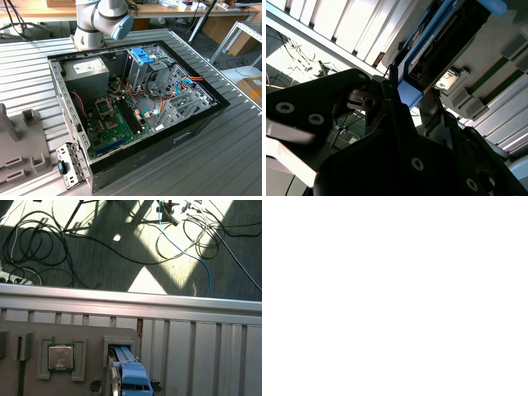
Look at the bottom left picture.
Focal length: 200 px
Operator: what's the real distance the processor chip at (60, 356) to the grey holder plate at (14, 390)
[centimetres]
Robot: 8.3 centimetres
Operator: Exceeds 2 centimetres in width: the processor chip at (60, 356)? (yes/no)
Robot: yes
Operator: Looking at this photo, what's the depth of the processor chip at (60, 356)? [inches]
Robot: 10.5 inches
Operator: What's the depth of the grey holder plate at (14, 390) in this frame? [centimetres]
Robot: 27.4 centimetres
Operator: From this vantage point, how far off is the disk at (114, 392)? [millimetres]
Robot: 132 millimetres
